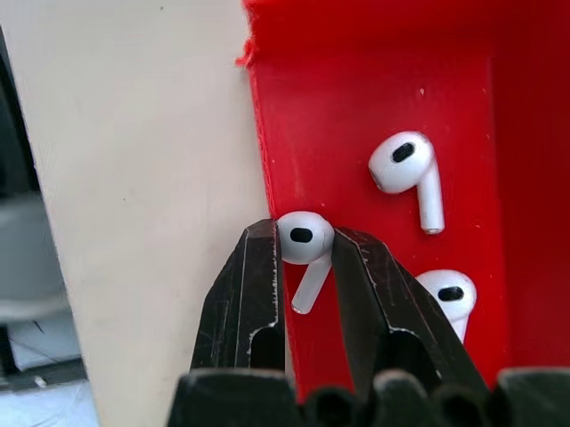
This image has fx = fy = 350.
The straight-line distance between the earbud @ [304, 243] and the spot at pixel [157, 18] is 0.081 m.
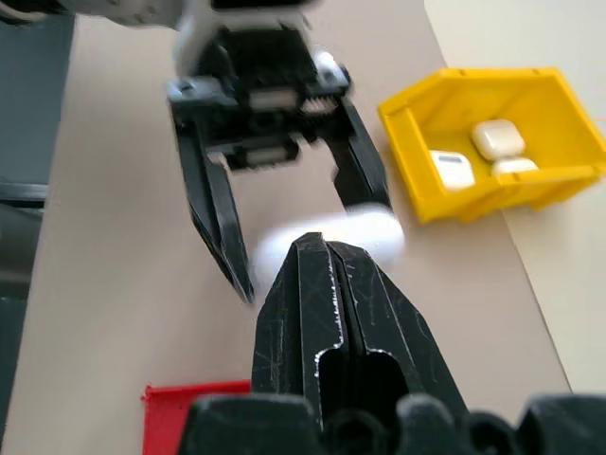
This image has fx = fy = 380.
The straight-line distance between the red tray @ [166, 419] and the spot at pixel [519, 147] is 0.380 m.
